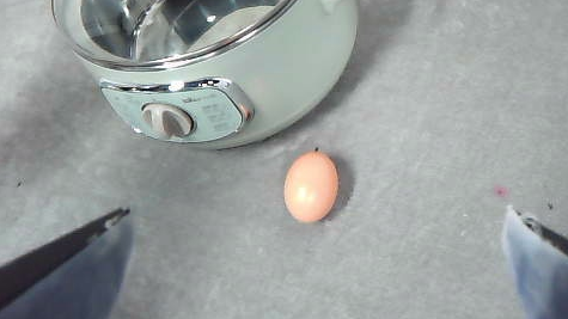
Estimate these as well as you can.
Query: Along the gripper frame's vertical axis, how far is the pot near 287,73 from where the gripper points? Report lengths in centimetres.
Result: 4.5 centimetres down.
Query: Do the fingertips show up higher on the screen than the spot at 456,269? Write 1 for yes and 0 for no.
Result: 1.
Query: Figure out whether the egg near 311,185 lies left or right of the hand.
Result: Left.
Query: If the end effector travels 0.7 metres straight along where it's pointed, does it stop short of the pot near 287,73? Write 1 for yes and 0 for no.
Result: 0
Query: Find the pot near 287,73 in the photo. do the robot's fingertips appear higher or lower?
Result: Lower.
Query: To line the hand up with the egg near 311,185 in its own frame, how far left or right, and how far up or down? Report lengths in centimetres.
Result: 1.4 centimetres left; 12.5 centimetres down.
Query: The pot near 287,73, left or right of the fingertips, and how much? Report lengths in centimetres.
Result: 3.3 centimetres left.
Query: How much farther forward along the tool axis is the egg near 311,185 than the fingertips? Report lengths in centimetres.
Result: 25.1 centimetres.
